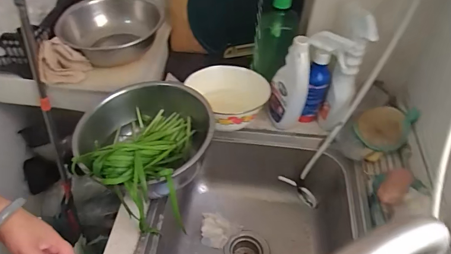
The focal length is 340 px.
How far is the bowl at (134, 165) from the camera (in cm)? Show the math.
Edges: (142, 83), (142, 231)
True size ≈ 31.8 cm
Apparent size = 231 - 83 = 148 px
Depth = focal length · true size / apparent size = 340 · 31.8 / 148 = 73.1 cm
